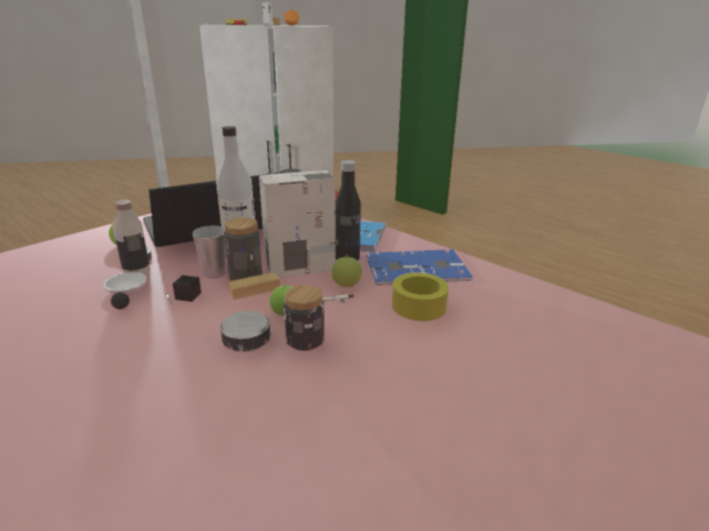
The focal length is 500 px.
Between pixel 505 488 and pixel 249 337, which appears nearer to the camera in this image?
pixel 505 488

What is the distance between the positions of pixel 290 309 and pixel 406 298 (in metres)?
0.231

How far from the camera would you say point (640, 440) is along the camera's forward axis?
68.6 cm

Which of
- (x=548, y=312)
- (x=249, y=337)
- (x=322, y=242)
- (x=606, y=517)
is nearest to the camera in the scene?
(x=606, y=517)

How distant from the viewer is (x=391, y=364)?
82.9 cm

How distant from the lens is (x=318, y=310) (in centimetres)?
83.1

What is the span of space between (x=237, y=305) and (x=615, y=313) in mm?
743

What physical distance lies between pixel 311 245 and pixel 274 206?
0.405ft

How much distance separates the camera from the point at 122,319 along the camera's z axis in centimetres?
94.1

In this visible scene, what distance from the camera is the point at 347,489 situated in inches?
23.97

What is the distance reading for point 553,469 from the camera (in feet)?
2.099

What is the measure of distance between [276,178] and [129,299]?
1.226 feet

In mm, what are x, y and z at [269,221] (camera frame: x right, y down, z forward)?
(-175, -90, 1034)

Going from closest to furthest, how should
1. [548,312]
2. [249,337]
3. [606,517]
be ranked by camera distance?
[606,517] → [249,337] → [548,312]

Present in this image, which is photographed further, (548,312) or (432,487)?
(548,312)

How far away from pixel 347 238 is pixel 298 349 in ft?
1.191

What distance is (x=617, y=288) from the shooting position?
7.871ft

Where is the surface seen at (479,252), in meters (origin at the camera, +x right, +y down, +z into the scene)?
(0.682, -0.070, 2.740)

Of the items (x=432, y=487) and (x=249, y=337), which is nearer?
(x=432, y=487)

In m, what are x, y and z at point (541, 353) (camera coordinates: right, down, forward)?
(0.322, 0.152, 0.862)

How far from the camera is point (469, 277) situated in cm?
109.3

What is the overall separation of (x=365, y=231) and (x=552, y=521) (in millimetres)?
840

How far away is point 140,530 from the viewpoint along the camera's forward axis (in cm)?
55.7
